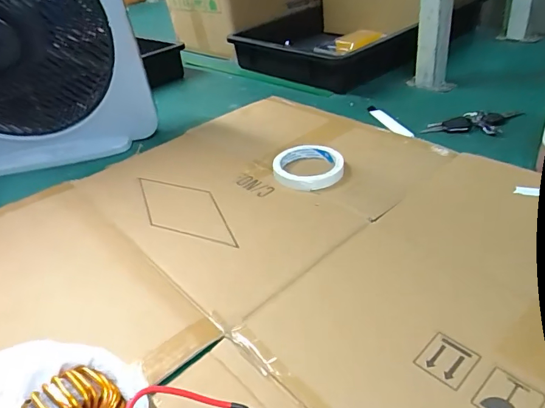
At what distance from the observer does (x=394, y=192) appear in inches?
20.27

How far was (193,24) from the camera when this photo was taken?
1152mm

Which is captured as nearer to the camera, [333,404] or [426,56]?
[333,404]

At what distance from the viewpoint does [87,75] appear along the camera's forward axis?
2.187 ft

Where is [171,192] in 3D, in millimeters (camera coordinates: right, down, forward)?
(-138, -16, 580)

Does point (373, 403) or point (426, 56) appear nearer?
point (373, 403)

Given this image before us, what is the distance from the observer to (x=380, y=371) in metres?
0.329

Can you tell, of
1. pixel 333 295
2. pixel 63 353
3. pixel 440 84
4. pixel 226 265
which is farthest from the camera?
pixel 440 84

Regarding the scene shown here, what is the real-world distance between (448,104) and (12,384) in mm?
736

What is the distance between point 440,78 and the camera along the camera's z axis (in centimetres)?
79.4

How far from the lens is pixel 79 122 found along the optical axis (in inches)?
27.83

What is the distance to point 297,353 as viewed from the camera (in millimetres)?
349

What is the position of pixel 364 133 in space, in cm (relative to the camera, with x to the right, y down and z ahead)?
(14.4, -11.0, 66.2)

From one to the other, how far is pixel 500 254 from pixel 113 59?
604 millimetres

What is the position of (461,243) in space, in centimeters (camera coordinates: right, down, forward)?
(19.4, 4.1, 43.3)

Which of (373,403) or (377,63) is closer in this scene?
(373,403)

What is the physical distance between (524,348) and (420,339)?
7.7cm

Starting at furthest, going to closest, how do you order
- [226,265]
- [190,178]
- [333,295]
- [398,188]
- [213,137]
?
1. [213,137]
2. [190,178]
3. [398,188]
4. [226,265]
5. [333,295]

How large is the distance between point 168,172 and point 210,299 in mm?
266

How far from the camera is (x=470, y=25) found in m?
1.041

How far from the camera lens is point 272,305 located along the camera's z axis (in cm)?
40.2

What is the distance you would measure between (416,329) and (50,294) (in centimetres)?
36.6

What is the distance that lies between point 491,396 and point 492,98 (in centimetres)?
59.5
